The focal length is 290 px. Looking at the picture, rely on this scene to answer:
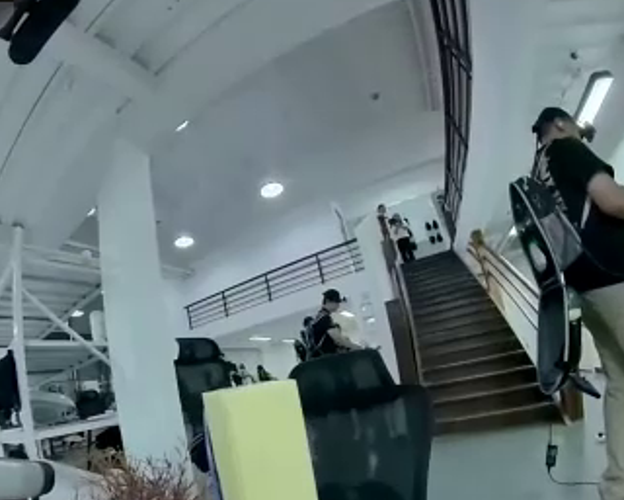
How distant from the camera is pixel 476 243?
14.142ft

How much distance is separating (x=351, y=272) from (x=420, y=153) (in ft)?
10.118

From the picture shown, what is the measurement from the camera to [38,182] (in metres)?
1.701

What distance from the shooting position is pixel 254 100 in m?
4.816

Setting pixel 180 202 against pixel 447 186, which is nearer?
pixel 447 186

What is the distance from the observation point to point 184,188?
598.6 cm

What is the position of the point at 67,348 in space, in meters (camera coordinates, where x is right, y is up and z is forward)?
(-1.167, -0.402, 1.046)

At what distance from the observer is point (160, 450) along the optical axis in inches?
39.92

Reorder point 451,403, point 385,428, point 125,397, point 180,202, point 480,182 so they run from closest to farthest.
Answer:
1. point 385,428
2. point 125,397
3. point 451,403
4. point 480,182
5. point 180,202

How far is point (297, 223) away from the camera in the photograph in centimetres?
778.3

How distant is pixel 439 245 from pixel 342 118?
12.729 feet

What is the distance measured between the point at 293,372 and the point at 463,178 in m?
4.423

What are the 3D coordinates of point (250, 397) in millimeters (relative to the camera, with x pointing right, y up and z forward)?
(-27, -68, 123)

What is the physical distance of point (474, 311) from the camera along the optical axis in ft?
12.522

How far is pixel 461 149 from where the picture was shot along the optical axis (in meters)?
3.984

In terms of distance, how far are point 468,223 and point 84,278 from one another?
4897 millimetres

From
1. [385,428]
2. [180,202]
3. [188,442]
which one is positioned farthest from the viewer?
[180,202]

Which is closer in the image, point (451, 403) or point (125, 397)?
point (125, 397)

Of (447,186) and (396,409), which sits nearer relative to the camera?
(396,409)

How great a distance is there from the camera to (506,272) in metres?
3.389

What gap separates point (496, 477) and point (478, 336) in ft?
6.163

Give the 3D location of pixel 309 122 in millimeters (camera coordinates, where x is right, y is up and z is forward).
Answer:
(1, 2360, 5649)

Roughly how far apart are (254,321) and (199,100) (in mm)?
5837
